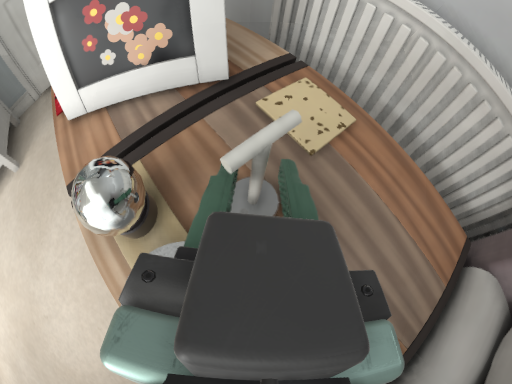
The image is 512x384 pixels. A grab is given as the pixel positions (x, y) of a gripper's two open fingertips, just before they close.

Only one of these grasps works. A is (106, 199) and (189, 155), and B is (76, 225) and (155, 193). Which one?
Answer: B

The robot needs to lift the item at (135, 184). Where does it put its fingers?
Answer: [[87, 244], [140, 155]]

